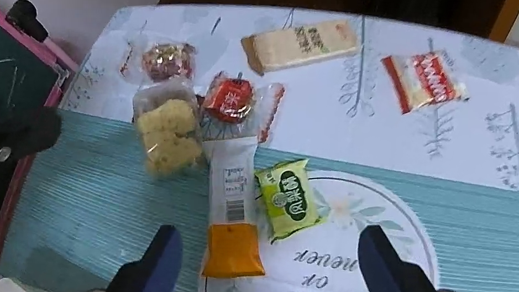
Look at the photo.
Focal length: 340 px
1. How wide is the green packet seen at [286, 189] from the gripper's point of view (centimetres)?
approximately 4.0 cm
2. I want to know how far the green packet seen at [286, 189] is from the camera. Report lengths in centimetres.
approximately 28.1 cm
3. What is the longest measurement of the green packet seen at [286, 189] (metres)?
approximately 0.060 m
